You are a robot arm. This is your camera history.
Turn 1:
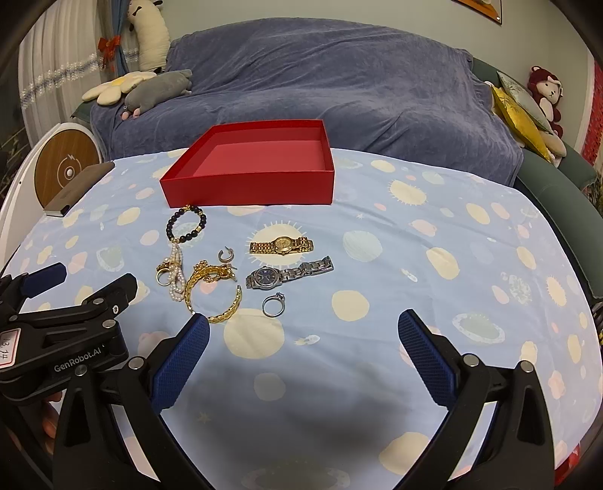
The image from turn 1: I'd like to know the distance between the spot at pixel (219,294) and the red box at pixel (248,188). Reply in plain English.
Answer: A string stretched from the spot at pixel (219,294) to the red box at pixel (248,188) would measure 0.140 metres.
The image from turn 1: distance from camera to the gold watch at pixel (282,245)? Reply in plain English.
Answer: The depth of the gold watch at pixel (282,245) is 0.250 metres.
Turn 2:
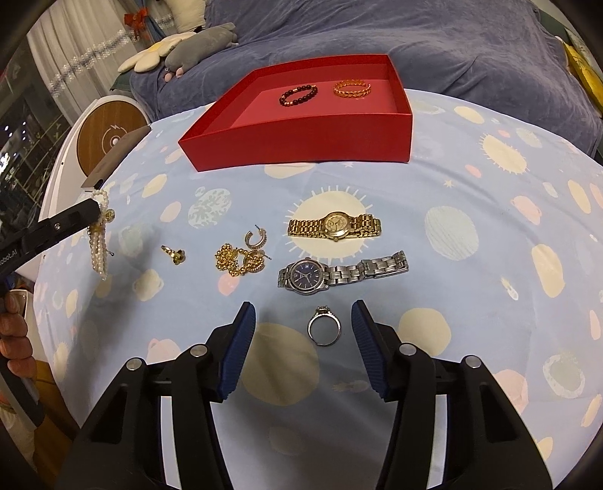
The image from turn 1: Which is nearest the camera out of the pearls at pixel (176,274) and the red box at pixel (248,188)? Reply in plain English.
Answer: Looking at the pearls at pixel (176,274) and the red box at pixel (248,188), the camera sits closer to the pearls.
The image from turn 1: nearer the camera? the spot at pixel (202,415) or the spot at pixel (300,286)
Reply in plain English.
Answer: Checking the spot at pixel (202,415) against the spot at pixel (300,286), the one with less depth is the spot at pixel (202,415).
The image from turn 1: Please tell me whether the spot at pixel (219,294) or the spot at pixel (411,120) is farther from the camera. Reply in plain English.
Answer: Comparing how far the spot at pixel (219,294) and the spot at pixel (411,120) are from the camera, the farther is the spot at pixel (411,120).
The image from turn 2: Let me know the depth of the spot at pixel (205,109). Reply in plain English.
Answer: In camera coordinates, the spot at pixel (205,109) has a depth of 0.383 metres.
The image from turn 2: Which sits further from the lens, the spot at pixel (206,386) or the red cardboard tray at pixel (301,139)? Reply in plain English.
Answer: Out of the red cardboard tray at pixel (301,139) and the spot at pixel (206,386), the one further from the camera is the red cardboard tray at pixel (301,139).
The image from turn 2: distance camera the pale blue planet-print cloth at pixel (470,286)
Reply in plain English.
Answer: Seen from the camera, the pale blue planet-print cloth at pixel (470,286) lies at a depth of 0.122 metres.
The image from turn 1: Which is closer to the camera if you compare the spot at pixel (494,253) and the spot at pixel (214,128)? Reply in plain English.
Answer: Checking the spot at pixel (494,253) against the spot at pixel (214,128), the one with less depth is the spot at pixel (494,253).
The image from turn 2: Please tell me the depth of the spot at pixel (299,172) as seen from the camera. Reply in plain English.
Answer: The spot at pixel (299,172) sits 0.208 metres from the camera.
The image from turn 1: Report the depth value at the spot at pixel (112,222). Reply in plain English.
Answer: From the lens, the spot at pixel (112,222) is about 0.283 metres away.
